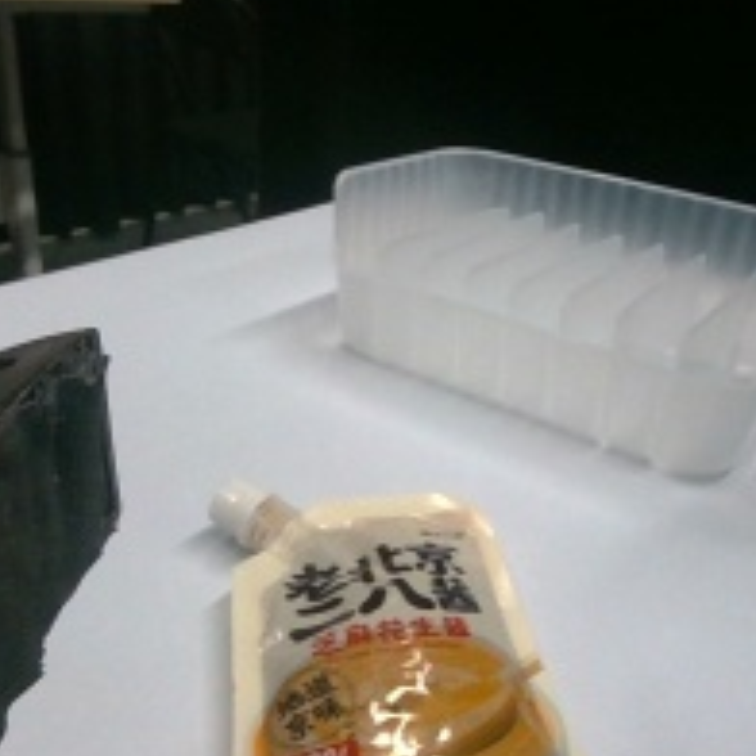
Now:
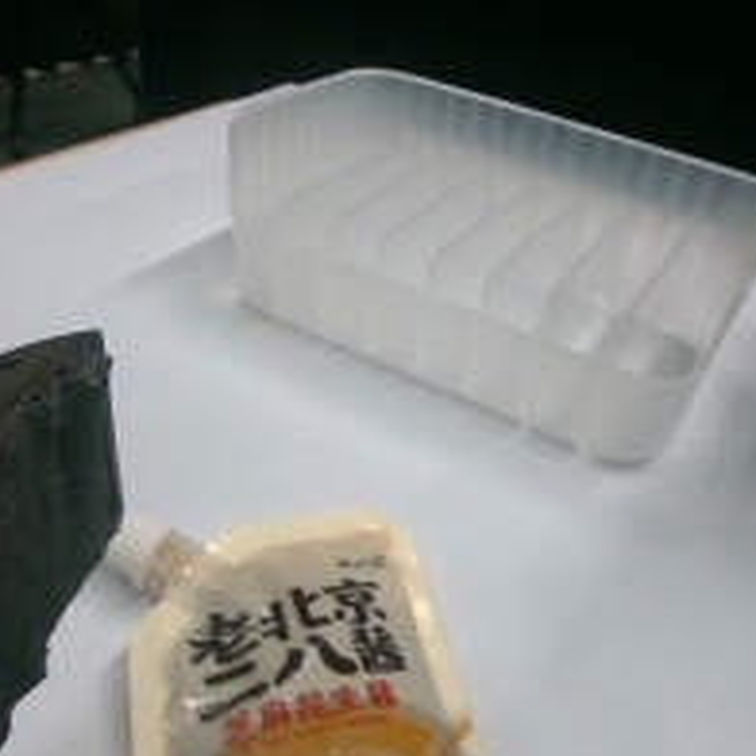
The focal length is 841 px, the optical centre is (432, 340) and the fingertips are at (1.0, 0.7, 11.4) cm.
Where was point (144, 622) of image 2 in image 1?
[246, 571]
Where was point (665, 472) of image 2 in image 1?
[740, 487]
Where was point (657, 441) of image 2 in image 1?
[730, 457]
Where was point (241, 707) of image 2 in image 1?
[328, 630]
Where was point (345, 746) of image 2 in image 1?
[421, 661]
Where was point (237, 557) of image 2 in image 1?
[329, 524]
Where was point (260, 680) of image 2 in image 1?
[346, 610]
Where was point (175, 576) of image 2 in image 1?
[275, 531]
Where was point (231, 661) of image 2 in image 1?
[321, 598]
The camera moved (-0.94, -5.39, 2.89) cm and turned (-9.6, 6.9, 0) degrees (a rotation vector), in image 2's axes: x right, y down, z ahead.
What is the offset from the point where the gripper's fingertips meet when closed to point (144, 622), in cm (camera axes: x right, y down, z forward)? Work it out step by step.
Same point in image 1: (246, 571)
Lens distortion: small
Without the rotation = (246, 571) rotated by (9.6, -6.9, 0) degrees = (144, 430)
Shift in y = 430 - 622 = -192 px
Pixels from centre = 430 - 340 = 90 px
Depth = (focal length × move down - pixels from centre × move ahead) / shift = (841 × (-5.39) - 90 × 2.89) / (-192) = (-4532.99 - 260.1) / (-192) = -4793.09 / (-192) = 25.0 cm
Right of the camera = (x - centre x) × depth / focal length = (144 - 432) × 25.0 / 841 = -8.6 cm
Down from the camera = (y - centre y) × depth / focal length = (622 - 340) × 25.0 / 841 = 8.4 cm
From the fingertips = (right, down, depth) - fingertips = (-8.6, 8.4, 25.0) - (1.0, 0.7, 11.4) = (-9.6, 7.7, 13.6) cm
Between the fingers? no
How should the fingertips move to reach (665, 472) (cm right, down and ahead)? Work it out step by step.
Same point in image 1: (740, 487)
Lens distortion: small
Without the rotation = (740, 487) rotated by (9.6, -6.9, 0) degrees = (626, 342)
Shift in y = 342 - 472 = -130 px
Pixels from centre = 342 - 340 = 2 px
Depth = (focal length × move down - pixels from centre × move ahead) / shift = (841 × (-5.39) - 2 × 2.89) / (-130) = (-4532.99 - 5.78) / (-130) = -4538.77 / (-130) = 34.9 cm
Right of the camera = (x - centre x) × depth / focal length = (665 - 432) × 34.9 / 841 = 9.7 cm
Down from the camera = (y - centre y) × depth / focal length = (472 - 340) × 34.9 / 841 = 5.5 cm
From the fingertips = (right, down, depth) - fingertips = (9.7, 5.5, 34.9) - (1.0, 0.7, 11.4) = (8.7, 4.8, 23.5) cm
Between the fingers? no
